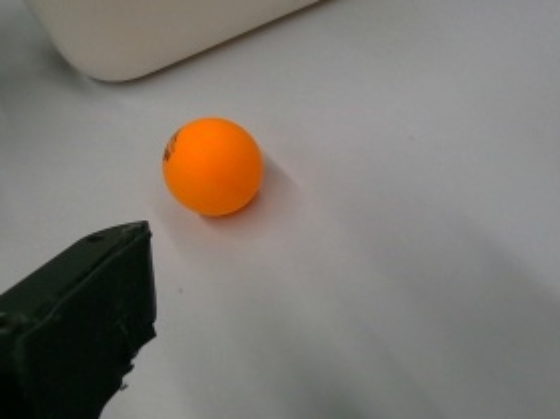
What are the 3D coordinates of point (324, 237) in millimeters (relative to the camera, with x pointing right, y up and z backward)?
(19, -12, -180)

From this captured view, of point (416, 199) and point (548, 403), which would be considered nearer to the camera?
point (548, 403)

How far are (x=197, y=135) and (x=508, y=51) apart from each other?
190mm

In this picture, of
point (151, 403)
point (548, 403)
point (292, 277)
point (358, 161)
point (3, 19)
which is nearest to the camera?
point (548, 403)

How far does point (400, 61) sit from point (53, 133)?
0.20 metres

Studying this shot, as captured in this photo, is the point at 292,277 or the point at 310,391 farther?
the point at 292,277

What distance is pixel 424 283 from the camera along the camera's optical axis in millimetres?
161

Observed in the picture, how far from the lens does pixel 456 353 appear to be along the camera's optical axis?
14.3 cm

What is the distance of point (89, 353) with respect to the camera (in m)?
0.06

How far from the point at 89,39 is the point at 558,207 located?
0.783ft

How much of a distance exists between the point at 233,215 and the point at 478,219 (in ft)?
0.34

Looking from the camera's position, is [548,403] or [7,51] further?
[7,51]

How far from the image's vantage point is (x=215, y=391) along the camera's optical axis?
0.15 meters

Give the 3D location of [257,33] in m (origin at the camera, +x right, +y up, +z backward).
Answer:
(-0.014, 0.115, -0.283)

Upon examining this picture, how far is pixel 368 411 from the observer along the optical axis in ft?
0.45

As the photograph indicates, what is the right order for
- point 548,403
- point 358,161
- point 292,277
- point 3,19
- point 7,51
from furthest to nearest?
point 3,19
point 7,51
point 358,161
point 292,277
point 548,403

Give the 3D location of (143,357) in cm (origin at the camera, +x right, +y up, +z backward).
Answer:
(-4.8, -5.2, -16.0)

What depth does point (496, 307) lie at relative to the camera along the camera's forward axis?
5.92 inches

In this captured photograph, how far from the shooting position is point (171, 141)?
0.18 metres

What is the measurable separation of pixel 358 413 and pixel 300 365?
25 millimetres

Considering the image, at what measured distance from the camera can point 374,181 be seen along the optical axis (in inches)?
7.65

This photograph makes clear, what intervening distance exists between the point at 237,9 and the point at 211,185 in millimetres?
138

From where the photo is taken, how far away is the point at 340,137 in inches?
8.45
